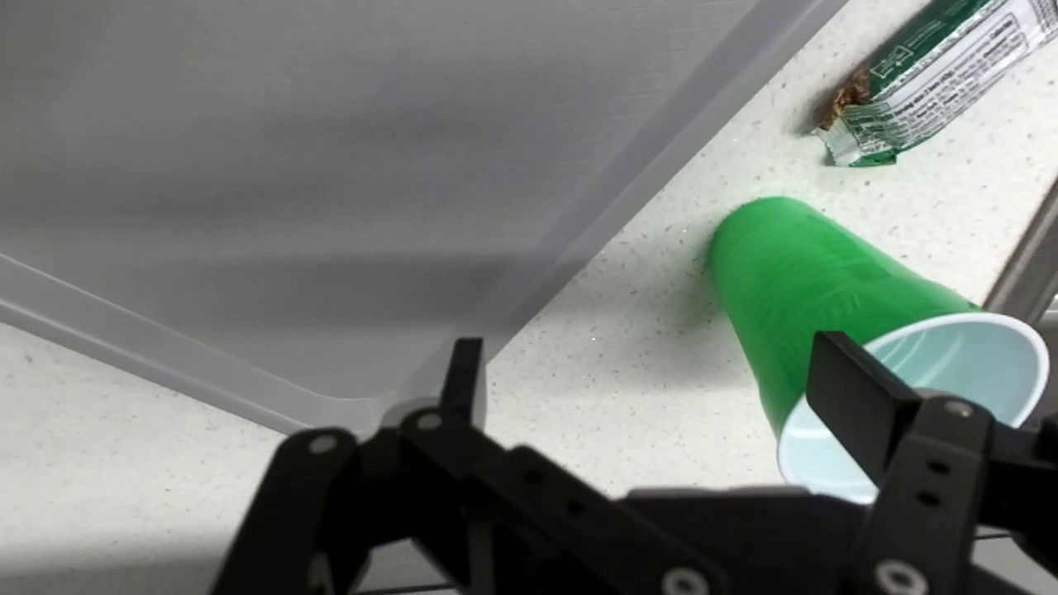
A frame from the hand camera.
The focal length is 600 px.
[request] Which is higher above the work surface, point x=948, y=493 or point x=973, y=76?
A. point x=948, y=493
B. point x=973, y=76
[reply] A. point x=948, y=493
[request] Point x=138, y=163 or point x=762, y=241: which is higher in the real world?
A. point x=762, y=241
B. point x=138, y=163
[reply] A. point x=762, y=241
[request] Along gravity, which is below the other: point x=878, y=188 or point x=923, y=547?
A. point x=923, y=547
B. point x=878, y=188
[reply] B. point x=878, y=188
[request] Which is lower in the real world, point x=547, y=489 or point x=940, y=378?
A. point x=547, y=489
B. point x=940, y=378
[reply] B. point x=940, y=378
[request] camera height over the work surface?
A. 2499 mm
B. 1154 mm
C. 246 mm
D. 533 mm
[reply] C. 246 mm
